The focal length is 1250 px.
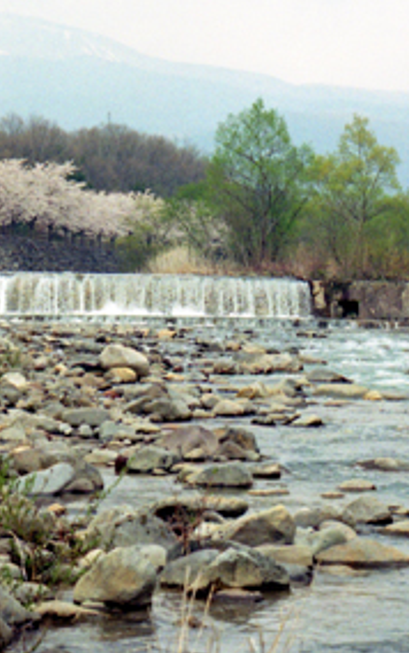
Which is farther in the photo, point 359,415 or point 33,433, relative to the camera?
point 359,415

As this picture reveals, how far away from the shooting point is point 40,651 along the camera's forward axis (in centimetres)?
501

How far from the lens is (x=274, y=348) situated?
25.7 meters

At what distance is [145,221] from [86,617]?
6503 centimetres

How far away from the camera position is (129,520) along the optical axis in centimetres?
721

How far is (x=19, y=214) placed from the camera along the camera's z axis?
2974 inches

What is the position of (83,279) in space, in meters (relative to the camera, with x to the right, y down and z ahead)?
(-3.56, -1.39, 36.97)

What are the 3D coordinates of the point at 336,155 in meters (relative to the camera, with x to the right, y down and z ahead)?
(5.90, -7.66, 57.27)

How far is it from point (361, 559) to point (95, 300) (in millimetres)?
29906

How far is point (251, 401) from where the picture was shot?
632 inches

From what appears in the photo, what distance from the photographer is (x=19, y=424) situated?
11.8m

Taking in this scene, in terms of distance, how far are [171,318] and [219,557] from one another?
28.6 metres

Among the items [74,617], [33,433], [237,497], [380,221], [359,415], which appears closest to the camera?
[74,617]

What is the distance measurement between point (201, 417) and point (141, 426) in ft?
5.57

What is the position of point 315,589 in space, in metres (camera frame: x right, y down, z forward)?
(0.59, 1.40, 6.65)

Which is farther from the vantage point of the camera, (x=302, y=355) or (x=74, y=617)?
(x=302, y=355)

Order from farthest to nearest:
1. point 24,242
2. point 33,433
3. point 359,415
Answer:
point 24,242, point 359,415, point 33,433

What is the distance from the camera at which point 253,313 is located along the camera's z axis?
122ft

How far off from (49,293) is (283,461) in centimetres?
2592

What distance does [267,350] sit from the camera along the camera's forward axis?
24769mm

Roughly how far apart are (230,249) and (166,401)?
37.3m

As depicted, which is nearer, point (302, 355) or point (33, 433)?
point (33, 433)

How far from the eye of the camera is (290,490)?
9.72 metres
